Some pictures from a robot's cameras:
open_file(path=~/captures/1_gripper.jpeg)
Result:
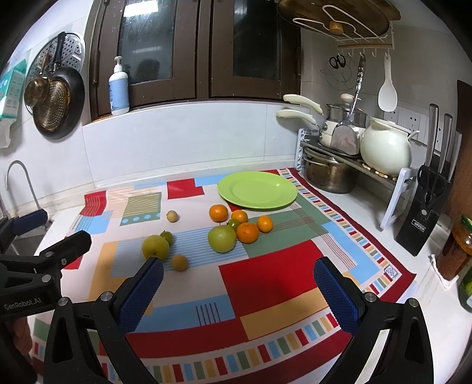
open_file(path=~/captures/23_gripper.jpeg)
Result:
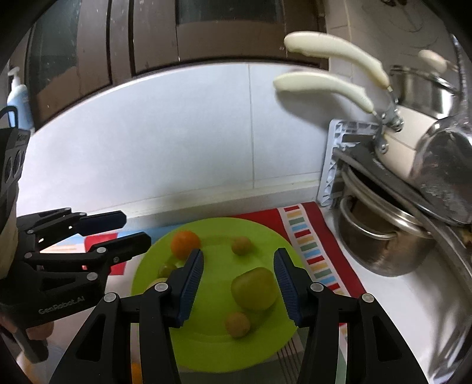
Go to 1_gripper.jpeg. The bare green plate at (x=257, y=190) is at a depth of 20.4 inches.
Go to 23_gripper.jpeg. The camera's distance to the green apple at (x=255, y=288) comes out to 6.5 inches.
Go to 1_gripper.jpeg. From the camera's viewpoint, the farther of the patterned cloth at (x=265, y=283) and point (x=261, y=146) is point (x=261, y=146).
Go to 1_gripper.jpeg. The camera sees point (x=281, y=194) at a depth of 19.3 inches.
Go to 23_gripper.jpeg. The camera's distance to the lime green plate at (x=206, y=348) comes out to 5.5 inches.
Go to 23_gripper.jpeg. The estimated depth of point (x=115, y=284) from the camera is 8.2 inches.
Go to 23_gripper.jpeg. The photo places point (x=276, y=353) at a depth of 5.5 inches.
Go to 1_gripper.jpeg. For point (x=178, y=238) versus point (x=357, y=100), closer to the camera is point (x=178, y=238).
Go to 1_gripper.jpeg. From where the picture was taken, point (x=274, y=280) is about 10.4 inches away.
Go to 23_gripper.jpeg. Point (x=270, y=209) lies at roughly 12.0 inches from the camera.
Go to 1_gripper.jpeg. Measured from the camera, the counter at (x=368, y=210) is 17.3 inches away.
